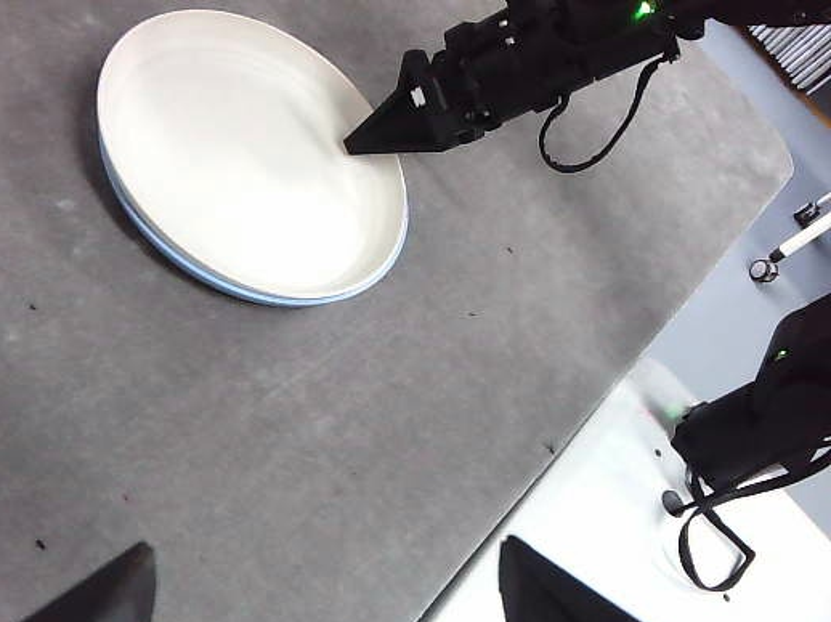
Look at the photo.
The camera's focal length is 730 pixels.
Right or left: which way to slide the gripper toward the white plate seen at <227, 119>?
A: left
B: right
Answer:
A
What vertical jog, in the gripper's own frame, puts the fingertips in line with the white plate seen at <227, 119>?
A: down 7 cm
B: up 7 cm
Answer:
B
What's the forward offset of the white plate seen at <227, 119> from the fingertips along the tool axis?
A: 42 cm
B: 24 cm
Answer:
A
